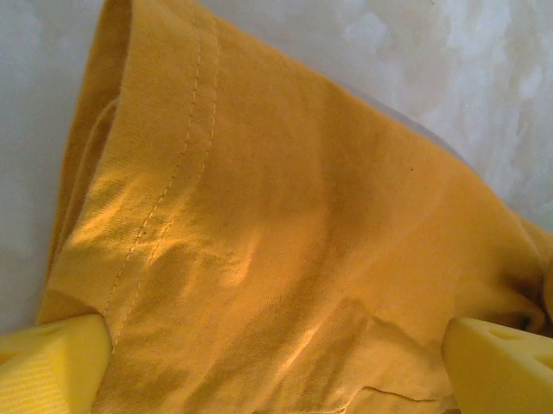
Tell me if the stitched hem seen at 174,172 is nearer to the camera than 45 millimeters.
Nope.
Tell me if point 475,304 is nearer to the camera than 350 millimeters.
Yep.
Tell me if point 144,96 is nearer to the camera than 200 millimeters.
Yep.
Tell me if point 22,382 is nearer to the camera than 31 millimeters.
Nope.
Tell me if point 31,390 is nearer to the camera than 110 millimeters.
Yep.
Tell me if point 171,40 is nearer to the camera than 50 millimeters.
Nope.
